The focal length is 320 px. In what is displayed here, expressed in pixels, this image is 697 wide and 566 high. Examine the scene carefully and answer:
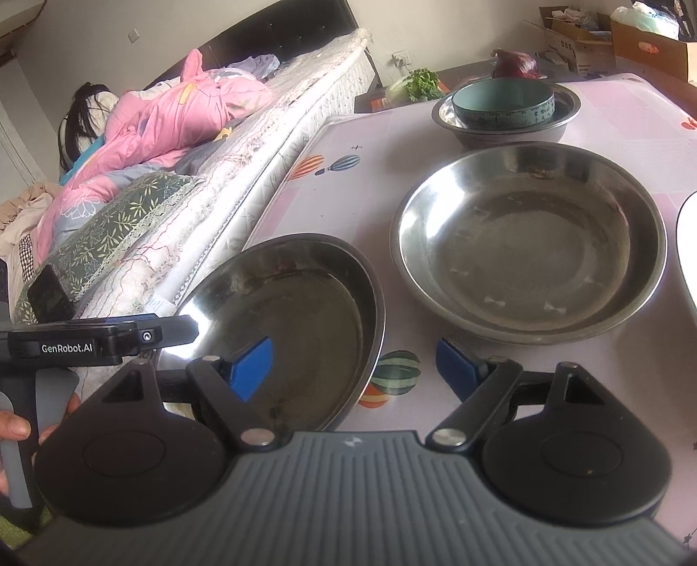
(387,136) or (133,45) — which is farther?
(133,45)

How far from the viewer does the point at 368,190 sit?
1.145 ft

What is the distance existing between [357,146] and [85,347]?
1.360 feet

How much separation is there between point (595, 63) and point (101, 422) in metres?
1.814

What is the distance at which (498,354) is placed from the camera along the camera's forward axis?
6.82 inches

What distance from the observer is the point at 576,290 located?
0.175 m

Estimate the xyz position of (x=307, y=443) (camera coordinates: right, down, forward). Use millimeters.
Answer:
(-9, 34, 55)

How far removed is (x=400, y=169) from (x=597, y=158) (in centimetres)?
21.6

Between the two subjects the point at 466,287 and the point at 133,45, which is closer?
the point at 466,287

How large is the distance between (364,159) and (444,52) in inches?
63.11

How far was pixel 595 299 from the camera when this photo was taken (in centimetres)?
16.3

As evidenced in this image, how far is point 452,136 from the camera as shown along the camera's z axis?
0.369 meters

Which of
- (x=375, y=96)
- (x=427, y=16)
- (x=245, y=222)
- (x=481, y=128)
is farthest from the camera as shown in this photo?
(x=427, y=16)

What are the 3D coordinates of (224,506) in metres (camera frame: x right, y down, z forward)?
(-0.020, 0.037, 0.036)

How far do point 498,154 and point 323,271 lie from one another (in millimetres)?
183

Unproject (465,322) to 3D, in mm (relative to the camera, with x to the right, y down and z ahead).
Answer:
(58, 29, 161)

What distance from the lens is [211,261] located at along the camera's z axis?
1.464 ft

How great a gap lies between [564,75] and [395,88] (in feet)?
1.329

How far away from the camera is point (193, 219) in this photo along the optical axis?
1.277 feet

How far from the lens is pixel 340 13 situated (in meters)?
1.389

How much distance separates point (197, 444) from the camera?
0.050 meters

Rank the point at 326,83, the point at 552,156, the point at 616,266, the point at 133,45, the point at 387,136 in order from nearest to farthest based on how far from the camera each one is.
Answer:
the point at 616,266, the point at 552,156, the point at 387,136, the point at 326,83, the point at 133,45

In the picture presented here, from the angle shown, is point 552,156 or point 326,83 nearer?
point 552,156
